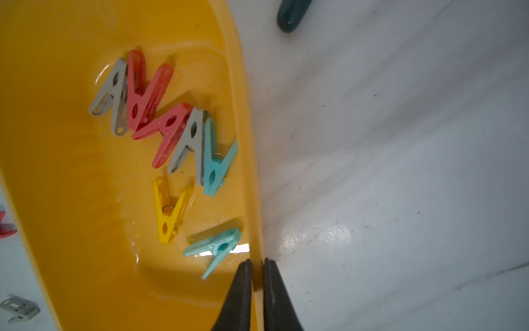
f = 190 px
Fingertips to the storage box @ <72, 171>, what's the distance? Use m.

0.174 m

